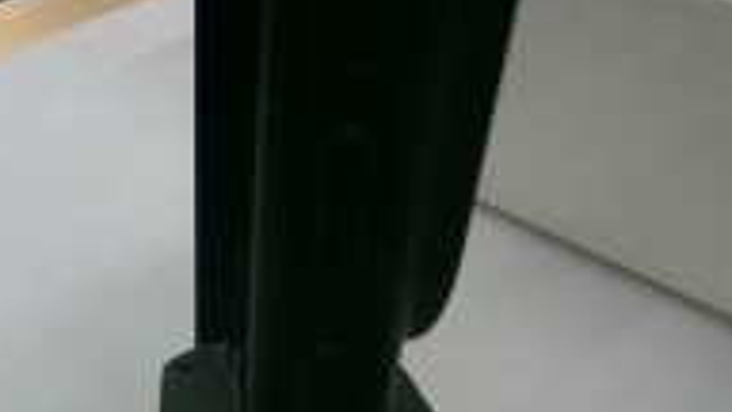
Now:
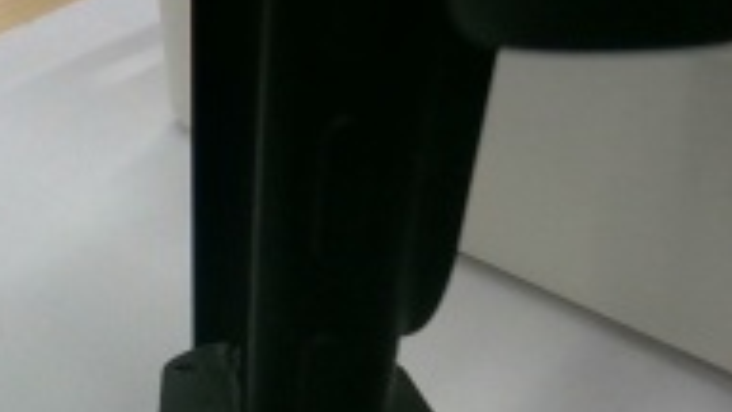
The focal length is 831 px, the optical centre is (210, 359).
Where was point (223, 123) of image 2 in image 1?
on the gripper
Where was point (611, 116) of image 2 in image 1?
[725, 106]
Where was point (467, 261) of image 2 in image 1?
[561, 246]
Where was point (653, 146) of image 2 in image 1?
out of view
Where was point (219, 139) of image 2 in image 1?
on the gripper
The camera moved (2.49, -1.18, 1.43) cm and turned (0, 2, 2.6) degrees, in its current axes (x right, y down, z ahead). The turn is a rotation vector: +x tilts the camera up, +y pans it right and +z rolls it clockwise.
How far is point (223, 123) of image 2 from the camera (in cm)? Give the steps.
Match in image 1: it moves with the camera, so can't triangulate
Estimated depth ≈ 8.8 cm
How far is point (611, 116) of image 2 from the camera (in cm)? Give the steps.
Match in image 1: (725, 106)
Lens distortion: small
With the camera's turn undone = (725, 106) rotated by (0, -2, -2.6) degrees = (674, 89)
Parallax in x = 674 - 611 = 63 px
Pixels from centre = 674 - 210 = 464 px
Depth = (focal length · move right - pixels from centre · move ahead) / parallax = (831 · 2.49 - 464 · 1.43) / 63 = (2069.19 - 663.52) / 63 = 1405.67 / 63 = 22.3 cm
